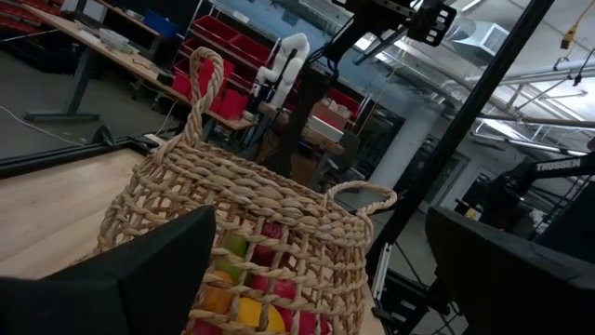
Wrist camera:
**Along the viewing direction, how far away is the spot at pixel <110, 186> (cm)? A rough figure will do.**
60 cm

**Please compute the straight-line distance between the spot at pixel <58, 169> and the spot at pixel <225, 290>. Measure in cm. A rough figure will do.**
52 cm

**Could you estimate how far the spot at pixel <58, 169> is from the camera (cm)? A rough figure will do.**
56 cm

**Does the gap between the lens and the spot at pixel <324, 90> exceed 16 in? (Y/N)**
Y

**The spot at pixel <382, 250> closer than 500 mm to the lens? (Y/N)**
N

